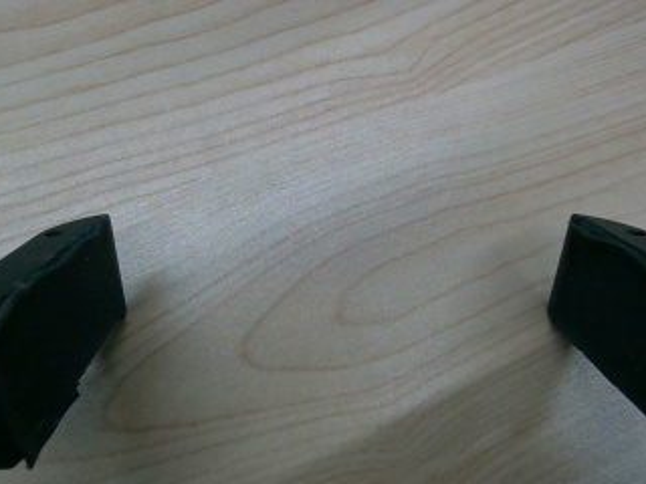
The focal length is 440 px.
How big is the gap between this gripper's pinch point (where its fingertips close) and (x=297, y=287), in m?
0.02

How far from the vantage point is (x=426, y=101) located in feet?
0.40

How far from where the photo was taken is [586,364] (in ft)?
0.32

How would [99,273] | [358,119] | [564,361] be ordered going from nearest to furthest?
[99,273] < [564,361] < [358,119]

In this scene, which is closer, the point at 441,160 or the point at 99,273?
the point at 99,273

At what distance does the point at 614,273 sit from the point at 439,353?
3.7 cm

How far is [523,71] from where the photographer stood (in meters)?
0.13

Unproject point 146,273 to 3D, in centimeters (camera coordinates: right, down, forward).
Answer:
(-4.1, 0.7, 9.9)

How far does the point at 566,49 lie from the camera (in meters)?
0.13

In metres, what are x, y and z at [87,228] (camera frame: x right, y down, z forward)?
(-0.041, -0.002, 0.075)

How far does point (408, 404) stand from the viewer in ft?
0.30

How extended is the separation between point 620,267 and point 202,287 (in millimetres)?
80

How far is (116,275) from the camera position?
0.265 feet

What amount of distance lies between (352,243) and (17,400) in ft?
0.23

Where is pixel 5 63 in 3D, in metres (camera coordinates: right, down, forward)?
(-0.089, -0.050, 0.118)

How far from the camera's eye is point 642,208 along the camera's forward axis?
112 mm

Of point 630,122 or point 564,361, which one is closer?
point 564,361

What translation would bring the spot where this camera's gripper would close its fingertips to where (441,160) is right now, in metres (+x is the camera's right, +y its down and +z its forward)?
(0.025, -0.023, 0.003)

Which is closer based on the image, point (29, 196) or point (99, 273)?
point (99, 273)

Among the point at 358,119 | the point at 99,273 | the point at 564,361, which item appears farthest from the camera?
the point at 358,119

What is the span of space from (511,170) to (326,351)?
0.220 feet

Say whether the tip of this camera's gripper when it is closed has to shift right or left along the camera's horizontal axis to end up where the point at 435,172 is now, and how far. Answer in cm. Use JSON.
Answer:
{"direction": "right", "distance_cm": 2.3}

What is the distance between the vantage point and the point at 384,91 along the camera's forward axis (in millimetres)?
122

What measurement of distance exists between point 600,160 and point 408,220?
0.06 m

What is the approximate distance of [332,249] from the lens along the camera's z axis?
0.10 m

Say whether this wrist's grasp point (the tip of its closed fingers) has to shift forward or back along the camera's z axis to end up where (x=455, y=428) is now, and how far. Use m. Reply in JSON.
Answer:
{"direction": "back", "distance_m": 0.022}

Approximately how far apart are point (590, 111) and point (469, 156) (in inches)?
1.54
